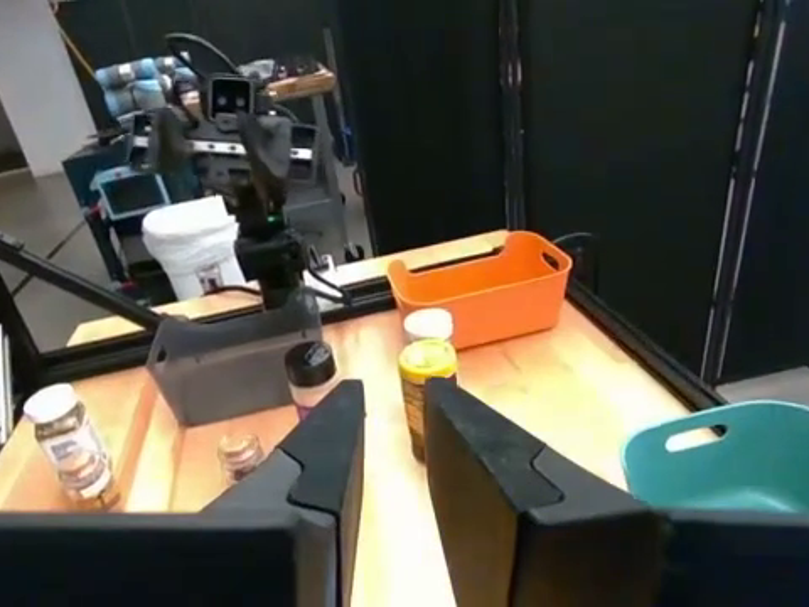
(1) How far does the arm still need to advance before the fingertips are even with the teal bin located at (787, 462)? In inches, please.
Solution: 8.8 in
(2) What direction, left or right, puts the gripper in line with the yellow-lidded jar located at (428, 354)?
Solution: right
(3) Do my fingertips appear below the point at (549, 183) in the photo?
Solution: yes
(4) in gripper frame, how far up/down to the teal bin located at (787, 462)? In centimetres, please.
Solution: 18.3 cm down
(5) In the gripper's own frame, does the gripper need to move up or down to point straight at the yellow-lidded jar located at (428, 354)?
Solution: down
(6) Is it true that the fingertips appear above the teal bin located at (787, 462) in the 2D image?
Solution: yes
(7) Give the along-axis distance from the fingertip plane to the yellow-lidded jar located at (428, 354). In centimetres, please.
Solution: 32.4 cm
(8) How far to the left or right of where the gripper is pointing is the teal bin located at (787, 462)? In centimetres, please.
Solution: 30.6 cm to the right
